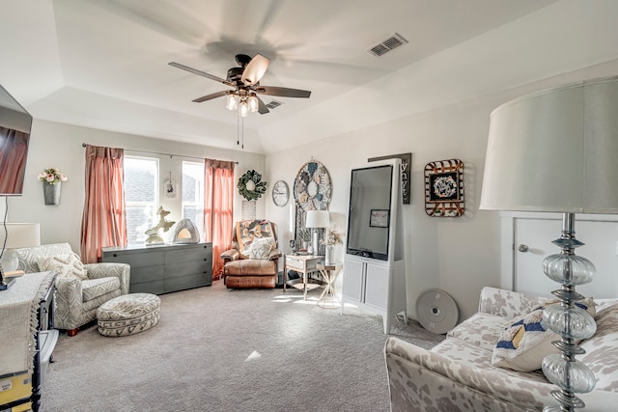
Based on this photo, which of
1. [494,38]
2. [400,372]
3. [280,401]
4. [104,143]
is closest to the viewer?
[400,372]

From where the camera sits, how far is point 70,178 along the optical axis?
3777mm

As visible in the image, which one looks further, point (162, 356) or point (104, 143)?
point (104, 143)

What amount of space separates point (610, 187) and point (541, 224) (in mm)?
2251

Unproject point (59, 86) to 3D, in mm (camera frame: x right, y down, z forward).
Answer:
(-2937, -1409, 3223)

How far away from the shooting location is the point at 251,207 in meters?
5.63

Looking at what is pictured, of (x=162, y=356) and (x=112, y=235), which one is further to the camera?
(x=112, y=235)

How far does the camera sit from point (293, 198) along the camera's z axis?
201 inches

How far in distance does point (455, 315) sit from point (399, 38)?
271cm

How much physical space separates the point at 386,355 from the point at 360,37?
2.35 metres

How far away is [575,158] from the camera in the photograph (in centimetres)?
64

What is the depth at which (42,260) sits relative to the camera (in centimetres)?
301

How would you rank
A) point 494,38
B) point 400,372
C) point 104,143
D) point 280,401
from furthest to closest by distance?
1. point 104,143
2. point 494,38
3. point 280,401
4. point 400,372

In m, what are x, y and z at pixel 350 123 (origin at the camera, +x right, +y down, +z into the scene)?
(0.59, -1.19, 3.93)

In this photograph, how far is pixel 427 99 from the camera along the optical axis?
9.99 feet

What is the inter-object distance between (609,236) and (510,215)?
64 cm

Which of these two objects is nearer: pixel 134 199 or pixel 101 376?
pixel 101 376

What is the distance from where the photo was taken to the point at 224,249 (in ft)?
17.1

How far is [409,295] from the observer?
330 centimetres

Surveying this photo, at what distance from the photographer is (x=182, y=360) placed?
2.40 meters

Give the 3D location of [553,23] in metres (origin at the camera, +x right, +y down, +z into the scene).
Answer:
(1.78, -1.33, 2.00)

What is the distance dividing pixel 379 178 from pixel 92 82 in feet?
11.7

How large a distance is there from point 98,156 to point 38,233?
6.95ft
